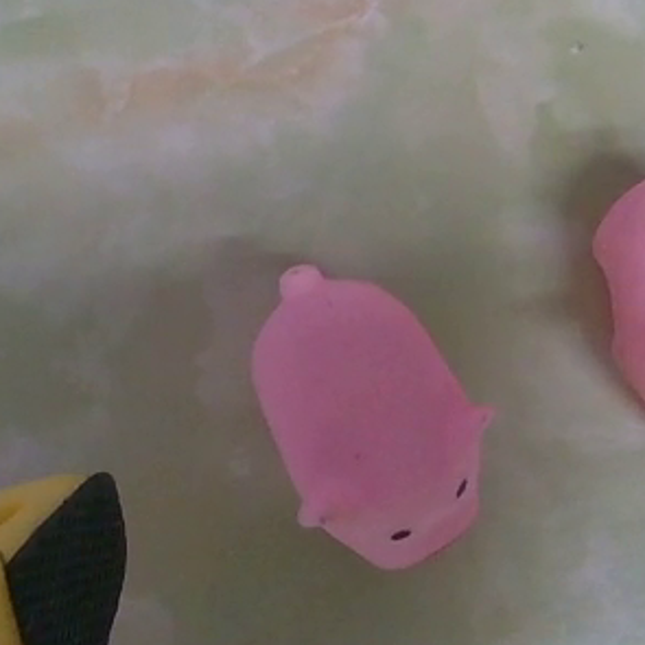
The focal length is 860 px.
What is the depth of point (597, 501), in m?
0.15
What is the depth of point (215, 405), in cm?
15.1
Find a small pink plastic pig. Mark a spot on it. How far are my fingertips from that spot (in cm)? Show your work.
Where the fingertips would meet: at (405, 469), depth ≈ 9.5 cm
Small pink plastic pig: at (374, 420), depth ≈ 12.9 cm
Ahead = object depth − fingertip depth = 12.9 − 9.5 = 3.4 cm
Right of the fingertips ≈ -0.4 cm
Down from the fingertips ≈ 0.3 cm
Straight-line distance = √(ahead² + right² + down²) = √(3.4² + (-0.4)² + 0.3²) = 3.4 cm
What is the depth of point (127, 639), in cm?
14.1
